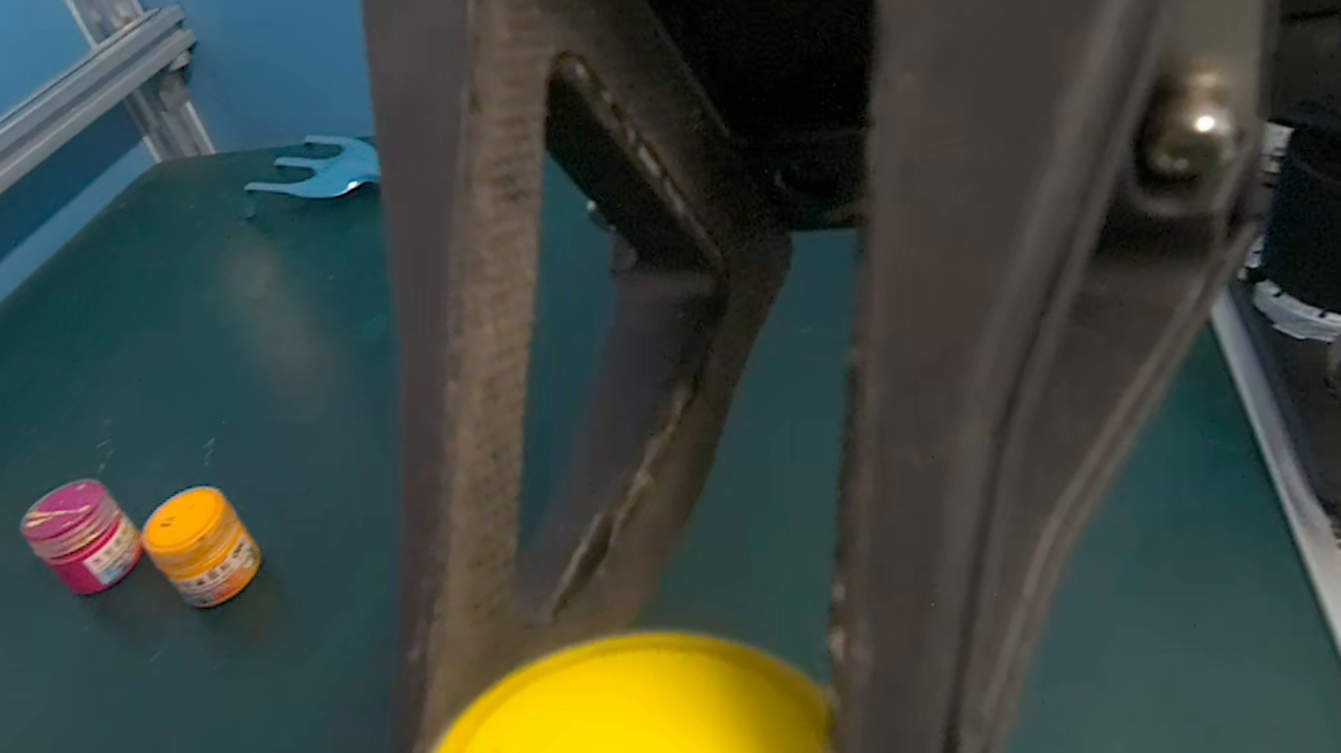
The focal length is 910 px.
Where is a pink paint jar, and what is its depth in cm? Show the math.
Position in the image: (83, 536)
Edges: (49, 493), (117, 581)
Span in the image = √((117 - 49)² + (581 - 493)²) = 111 px
Actual span ≈ 4.3 cm
Depth = focal length × actual span / span in the image = 910 × 4.3 / 111 = 35.3 cm
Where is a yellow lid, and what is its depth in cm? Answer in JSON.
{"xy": [184, 525], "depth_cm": 35.0}
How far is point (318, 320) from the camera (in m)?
0.495
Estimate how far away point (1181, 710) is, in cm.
26.1
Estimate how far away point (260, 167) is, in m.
0.663
